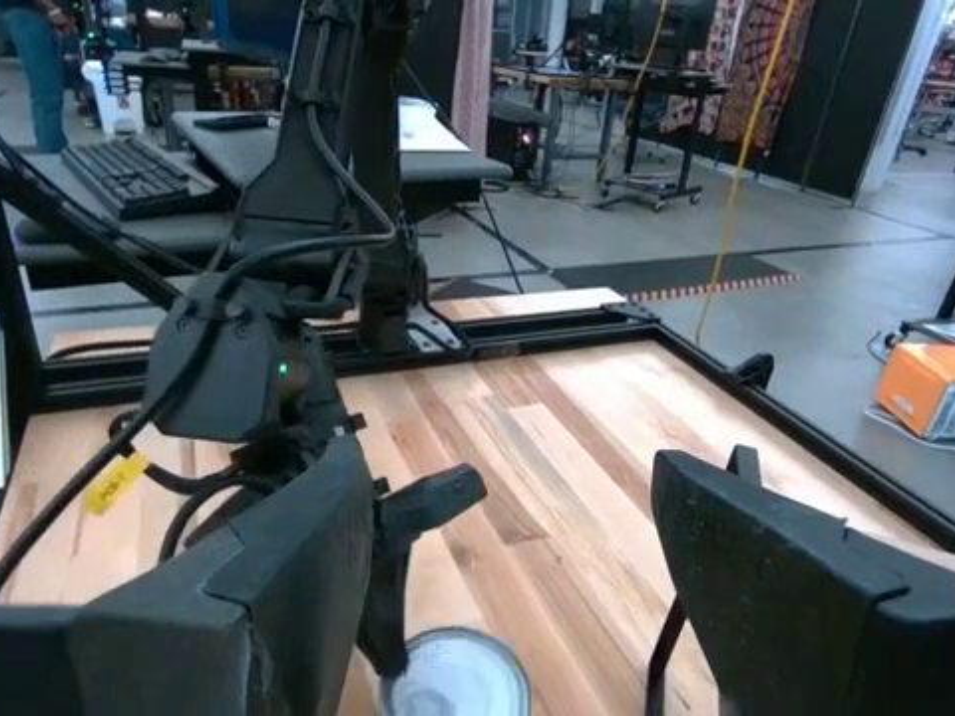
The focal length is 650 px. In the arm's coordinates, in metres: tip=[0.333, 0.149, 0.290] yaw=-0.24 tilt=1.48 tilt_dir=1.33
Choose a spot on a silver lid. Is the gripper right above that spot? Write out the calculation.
Silver lid: at (462, 679)
Where the gripper would land: below the picture
Gap right in the picture ≈ 0.000 m
Gap up in the picture ≈ 0.185 m
Picture right, in the arm's axes = (cos(yaw), sin(yaw)) = (cos(-0.24), sin(-0.24)) = (0.971, -0.238)
Picture up, in the arm's axes = (-sin(yaw), cos(yaw)) = (0.238, 0.971)
Move = gap right * picture right + gap up * picture up = 0.000 * (0.971, -0.238) + 0.185 * (0.238, 0.971) = (0.044, 0.180) m
Target = tip + move = (0.333, 0.149) + (0.044, 0.180) = (0.377, 0.329) m
Distance to move = sqrt(0.044^2 + 0.180^2) = 0.185 m
Lined up (within 0.02 m)? 0.185 >= 0.02, so no
